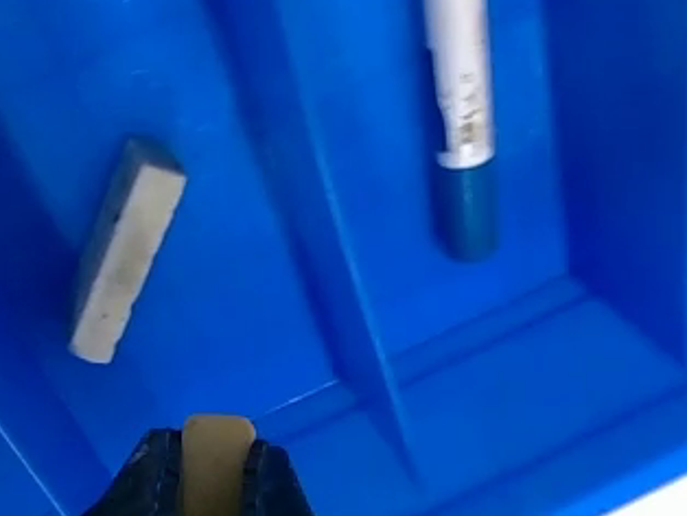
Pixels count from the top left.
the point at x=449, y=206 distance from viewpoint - 0.245 metres
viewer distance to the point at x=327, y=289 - 0.230 metres
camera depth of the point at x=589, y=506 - 0.216 metres
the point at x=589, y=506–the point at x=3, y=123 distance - 0.169 metres
